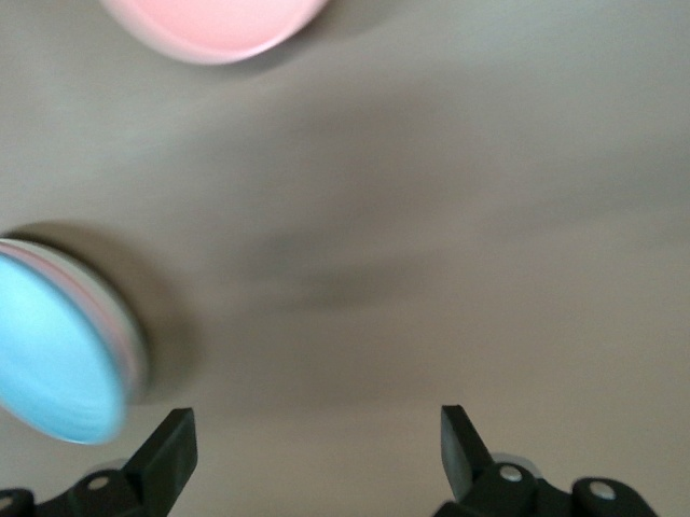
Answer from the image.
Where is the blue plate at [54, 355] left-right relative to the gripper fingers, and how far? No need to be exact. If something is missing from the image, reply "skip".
left: 24 centimetres
